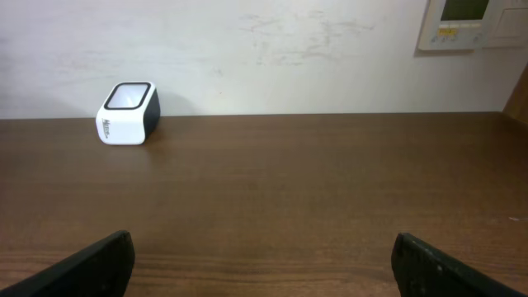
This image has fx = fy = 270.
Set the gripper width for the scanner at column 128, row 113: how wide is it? 4.6 inches.
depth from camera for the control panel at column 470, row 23 21.2 inches.
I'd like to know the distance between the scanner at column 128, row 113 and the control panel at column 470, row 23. 27.4 inches.
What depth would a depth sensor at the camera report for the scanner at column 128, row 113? 19.2 inches.
